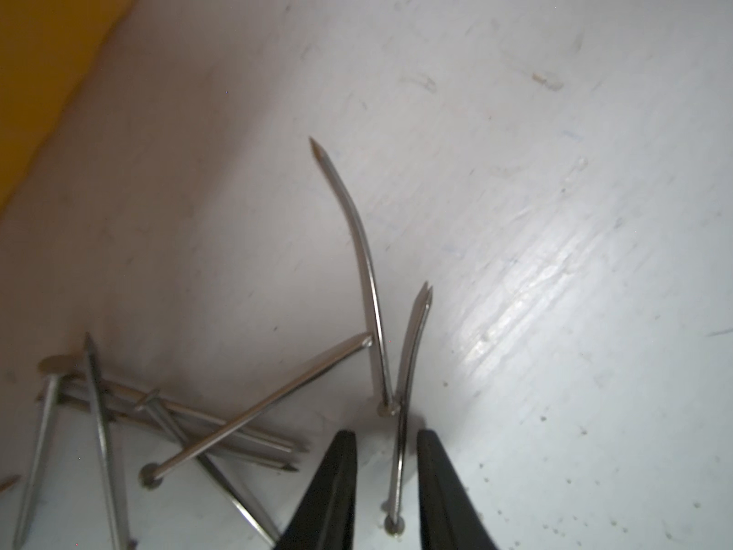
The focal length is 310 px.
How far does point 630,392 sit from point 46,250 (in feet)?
0.555

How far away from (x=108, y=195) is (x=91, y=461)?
0.250ft

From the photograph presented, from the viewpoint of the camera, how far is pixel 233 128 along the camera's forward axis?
79mm

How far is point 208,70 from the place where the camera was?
7.6 centimetres

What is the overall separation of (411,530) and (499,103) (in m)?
0.124

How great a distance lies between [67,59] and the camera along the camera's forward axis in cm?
7.5

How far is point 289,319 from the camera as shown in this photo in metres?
0.089

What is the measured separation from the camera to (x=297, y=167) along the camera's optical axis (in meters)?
0.080

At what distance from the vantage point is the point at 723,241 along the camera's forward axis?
7.8cm

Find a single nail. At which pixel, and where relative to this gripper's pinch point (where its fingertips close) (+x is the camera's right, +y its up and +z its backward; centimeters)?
[399,467], offset (0.3, -0.7, 0.0)

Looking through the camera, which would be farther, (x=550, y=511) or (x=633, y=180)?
(x=550, y=511)

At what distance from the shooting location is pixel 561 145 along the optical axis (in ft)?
0.247

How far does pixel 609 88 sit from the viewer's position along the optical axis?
0.235 feet

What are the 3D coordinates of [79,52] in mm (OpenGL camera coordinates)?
(-66, 48, -76)

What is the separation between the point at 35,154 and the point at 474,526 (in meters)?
0.129

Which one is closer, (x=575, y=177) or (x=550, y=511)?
(x=575, y=177)

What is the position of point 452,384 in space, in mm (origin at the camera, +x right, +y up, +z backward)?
(26, -30, -91)
